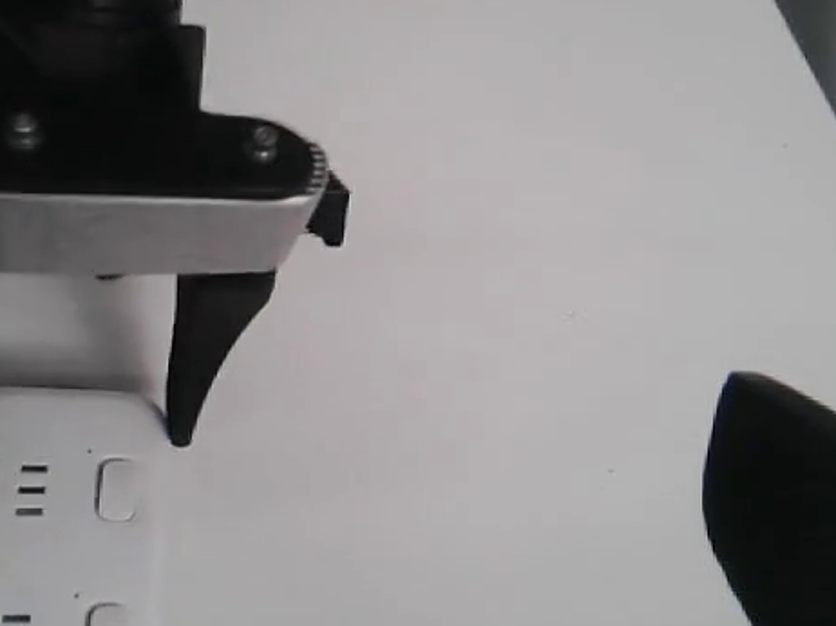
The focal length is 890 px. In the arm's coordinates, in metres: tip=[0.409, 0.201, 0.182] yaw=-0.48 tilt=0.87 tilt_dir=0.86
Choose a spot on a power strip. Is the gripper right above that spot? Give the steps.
Power strip: at (47, 619)
Spot straight below the gripper: (172, 603)
Error right in the image ~ -0.034 m
Error up in the image ~ -0.005 m
Image right, in the arm's axes = (cos(yaw), sin(yaw)) = (cos(-0.48), sin(-0.48)) = (0.887, -0.462)
Image up, in the arm's axes = (-sin(yaw), cos(yaw)) = (0.462, 0.887)
Move = error right * image right + error up * image up = -0.034 * (0.887, -0.462) + (-0.005) * (0.462, 0.887) = (-0.032, 0.011) m
Target = tip + move = (0.409, 0.201) + (-0.032, 0.011) = (0.377, 0.212) m
Distance to move = sqrt((-0.032)**2 + 0.011**2) = 0.034 m
Lined up (within 0.02 m)? 0.034 >= 0.02, so no
